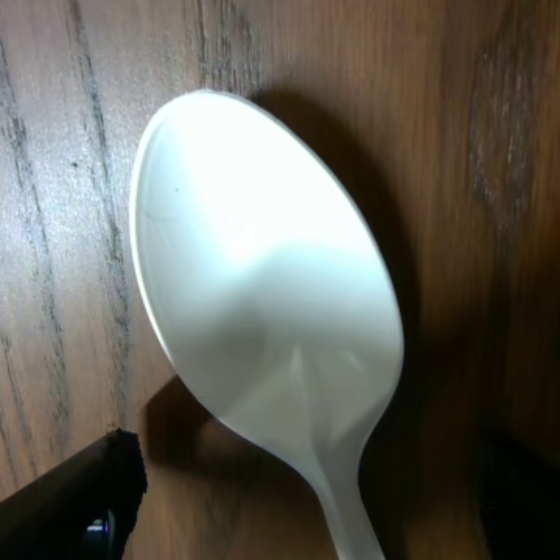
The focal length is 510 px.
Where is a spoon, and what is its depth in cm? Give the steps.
Location: (266, 288)
Edges: (172, 102), (357, 471)
Apparent size = √((357 - 172)² + (471 - 102)²) = 413 px
Physical size ≈ 7.1 cm
Distance from the camera = focal length · physical size / apparent size = 510 · 7.1 / 413 = 8.8 cm
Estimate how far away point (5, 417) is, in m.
0.103
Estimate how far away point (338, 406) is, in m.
0.092
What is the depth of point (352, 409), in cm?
9.0
